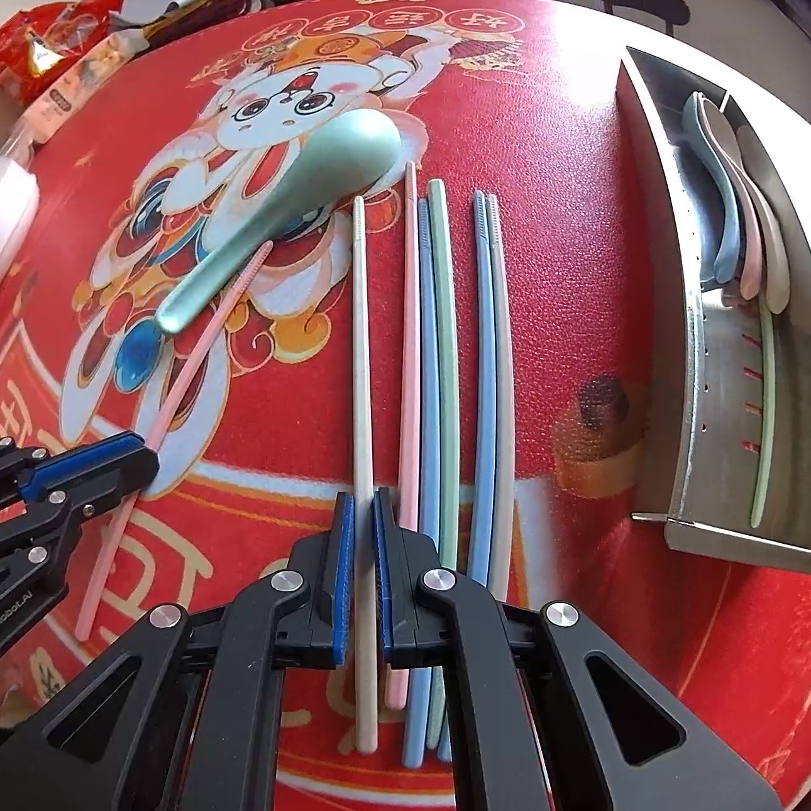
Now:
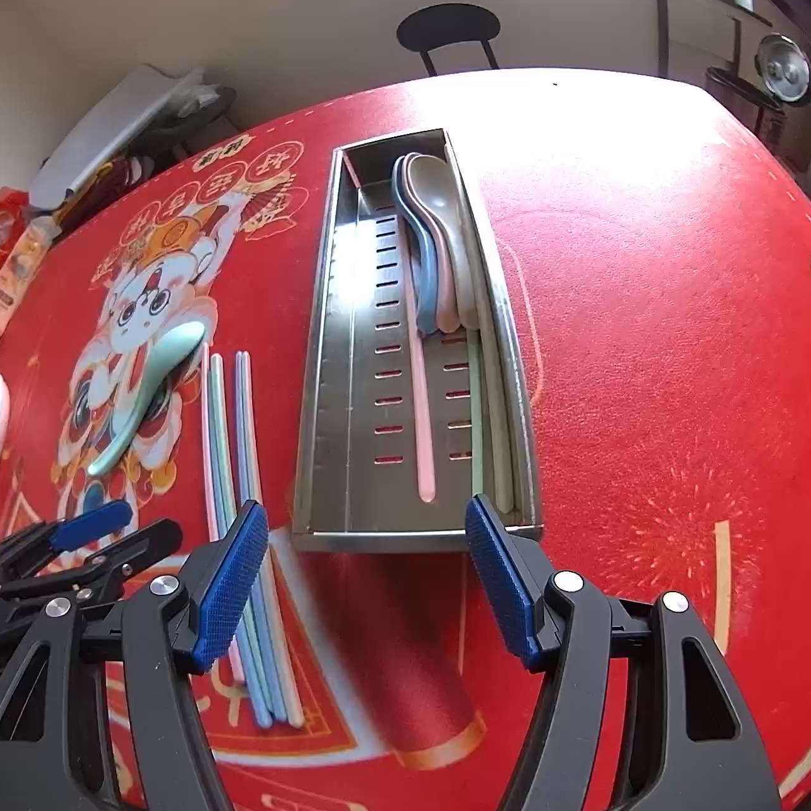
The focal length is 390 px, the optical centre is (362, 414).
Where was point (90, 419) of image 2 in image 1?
[161, 227]
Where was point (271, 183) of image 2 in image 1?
[489, 37]
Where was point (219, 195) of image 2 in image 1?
[406, 26]
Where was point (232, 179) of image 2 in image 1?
[424, 18]
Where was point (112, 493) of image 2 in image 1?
[181, 346]
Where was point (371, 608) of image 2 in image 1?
[629, 616]
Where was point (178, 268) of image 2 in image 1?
[347, 75]
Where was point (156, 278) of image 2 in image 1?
[308, 80]
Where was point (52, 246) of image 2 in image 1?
[133, 58]
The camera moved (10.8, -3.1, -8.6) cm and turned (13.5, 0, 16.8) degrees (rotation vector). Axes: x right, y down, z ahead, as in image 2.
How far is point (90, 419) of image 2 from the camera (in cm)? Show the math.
Same point in image 1: (161, 227)
Lens distortion: too large to triangulate
Depth by eye ≈ 29.5 cm
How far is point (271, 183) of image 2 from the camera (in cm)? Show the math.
Same point in image 1: (489, 37)
Lens distortion: too large to triangulate
Depth by eye ≈ 33.6 cm
